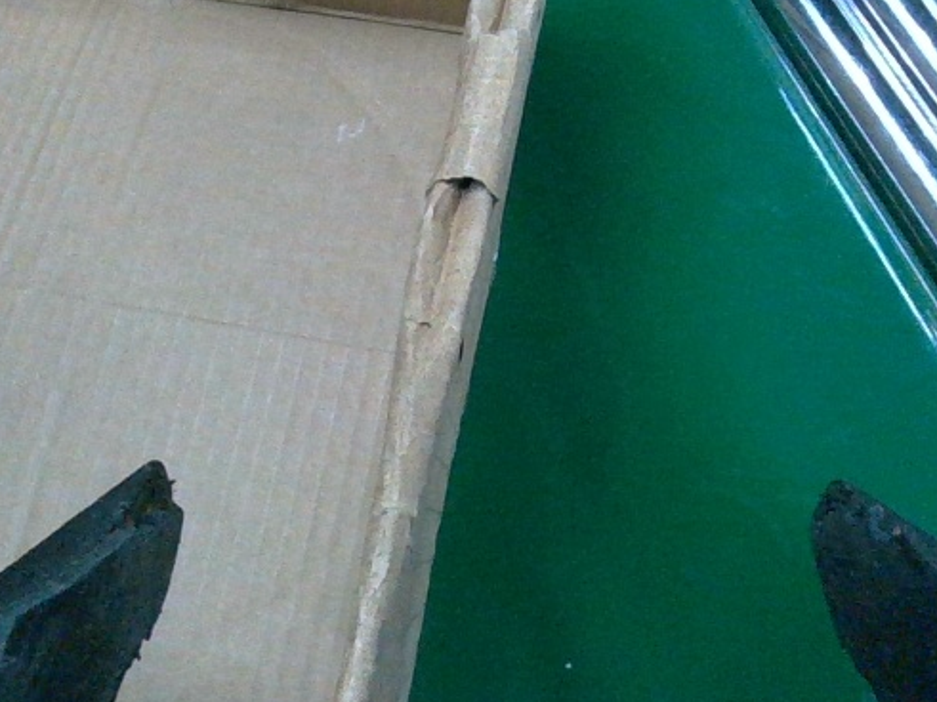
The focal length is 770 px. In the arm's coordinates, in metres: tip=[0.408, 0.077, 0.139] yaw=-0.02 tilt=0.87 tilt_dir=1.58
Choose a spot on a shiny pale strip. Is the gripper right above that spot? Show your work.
Shiny pale strip: at (869, 16)
Going straight down, the gripper lands at: (471, 555)
Offset right in the image ≈ 0.185 m
Offset up in the image ≈ 0.242 m
Image right, in the arm's axes = (cos(yaw), sin(yaw)) = (cos(-0.02), sin(-0.02)) = (1.000, -0.020)
Image up, in the arm's axes = (-sin(yaw), cos(yaw)) = (0.020, 1.000)
Move = offset right × image right + offset up × image up = 0.185 × (1.000, -0.020) + 0.242 × (0.020, 1.000) = (0.190, 0.238) m
Target = tip + move = (0.408, 0.077) + (0.190, 0.238) = (0.598, 0.315) m
Length of the move = √(0.190² + 0.238²) = 0.305 m
Lined up (within 0.02 m)? 0.305 ≥ 0.02, so no
